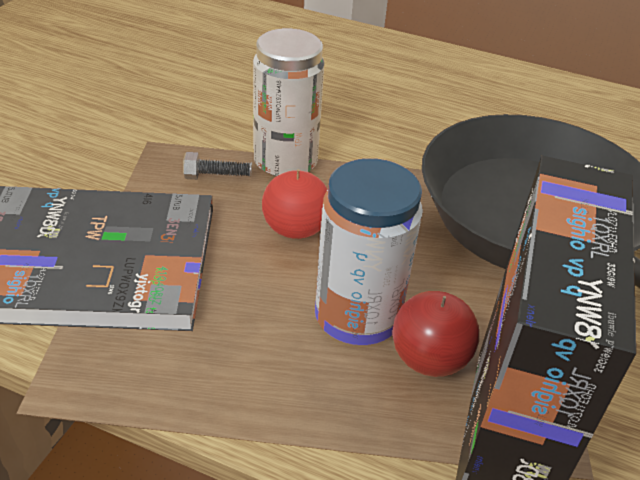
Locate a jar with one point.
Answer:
(287, 100)

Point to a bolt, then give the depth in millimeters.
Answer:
(212, 167), 768 millimeters

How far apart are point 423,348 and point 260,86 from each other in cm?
31.5

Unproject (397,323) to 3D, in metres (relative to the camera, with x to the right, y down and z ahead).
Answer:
(0.061, 0.066, 0.583)

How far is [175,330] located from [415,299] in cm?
20.3

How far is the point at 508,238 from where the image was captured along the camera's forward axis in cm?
72.8

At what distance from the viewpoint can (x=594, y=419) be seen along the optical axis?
0.40 meters

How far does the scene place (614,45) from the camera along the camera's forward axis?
3149mm

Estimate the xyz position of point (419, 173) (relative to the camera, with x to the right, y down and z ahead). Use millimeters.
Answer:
(109, -73, 808)

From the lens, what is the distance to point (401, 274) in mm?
572

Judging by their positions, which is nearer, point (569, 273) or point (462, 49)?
point (569, 273)

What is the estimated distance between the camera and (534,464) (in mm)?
441

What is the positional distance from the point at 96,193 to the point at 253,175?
6.47 inches

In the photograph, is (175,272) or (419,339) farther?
(175,272)

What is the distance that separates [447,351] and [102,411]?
0.871 ft

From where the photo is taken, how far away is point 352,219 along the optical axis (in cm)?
53.1

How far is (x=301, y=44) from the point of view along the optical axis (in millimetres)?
714

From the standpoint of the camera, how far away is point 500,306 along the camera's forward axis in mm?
514
